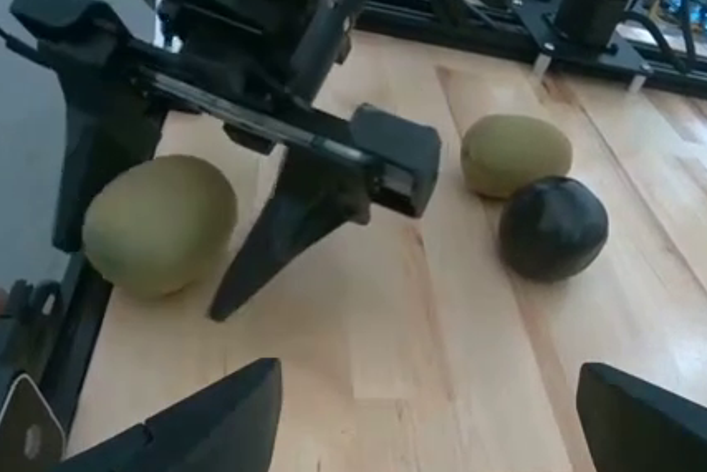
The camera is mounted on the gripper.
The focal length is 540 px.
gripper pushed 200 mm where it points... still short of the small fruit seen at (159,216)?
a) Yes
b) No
b) No
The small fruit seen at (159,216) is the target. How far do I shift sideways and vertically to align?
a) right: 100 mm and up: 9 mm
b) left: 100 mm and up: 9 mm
b) left: 100 mm and up: 9 mm
